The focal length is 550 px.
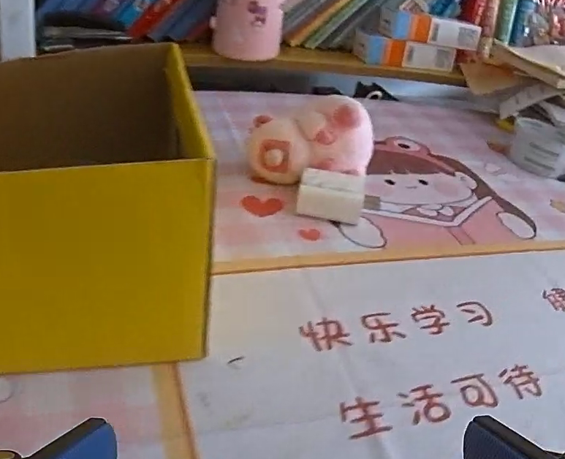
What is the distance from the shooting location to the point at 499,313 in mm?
356

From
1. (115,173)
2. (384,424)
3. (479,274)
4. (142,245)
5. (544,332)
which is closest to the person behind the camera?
(115,173)

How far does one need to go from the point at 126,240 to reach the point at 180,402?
0.288ft

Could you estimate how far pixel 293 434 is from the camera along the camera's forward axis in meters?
0.252

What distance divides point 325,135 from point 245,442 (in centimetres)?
27.0

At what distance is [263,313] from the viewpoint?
0.326 m

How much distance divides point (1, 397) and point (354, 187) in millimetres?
294

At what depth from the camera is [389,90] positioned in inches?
31.13

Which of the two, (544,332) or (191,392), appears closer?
(191,392)

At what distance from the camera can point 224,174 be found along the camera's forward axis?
1.559 ft

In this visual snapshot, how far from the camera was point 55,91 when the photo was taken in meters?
0.383

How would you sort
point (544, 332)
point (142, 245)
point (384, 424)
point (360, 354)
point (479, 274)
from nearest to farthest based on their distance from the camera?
point (142, 245) → point (384, 424) → point (360, 354) → point (544, 332) → point (479, 274)

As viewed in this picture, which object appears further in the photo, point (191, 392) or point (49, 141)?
point (49, 141)

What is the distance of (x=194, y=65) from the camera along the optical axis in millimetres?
667

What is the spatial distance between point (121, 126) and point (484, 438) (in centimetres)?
36.4

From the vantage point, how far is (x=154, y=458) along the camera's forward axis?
0.753 ft

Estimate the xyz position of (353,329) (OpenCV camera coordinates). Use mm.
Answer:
(43, 60, 324)

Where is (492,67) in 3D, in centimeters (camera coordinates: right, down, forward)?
(31.1, -24.9, 75.3)

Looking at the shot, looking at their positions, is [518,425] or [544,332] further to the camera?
[544,332]

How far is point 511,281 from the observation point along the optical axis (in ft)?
1.283

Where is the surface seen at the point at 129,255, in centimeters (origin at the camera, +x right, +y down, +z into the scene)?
(-6.8, 1.1, 23.6)

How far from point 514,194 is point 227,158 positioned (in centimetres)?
29.1

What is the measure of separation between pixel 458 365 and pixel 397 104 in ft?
1.588
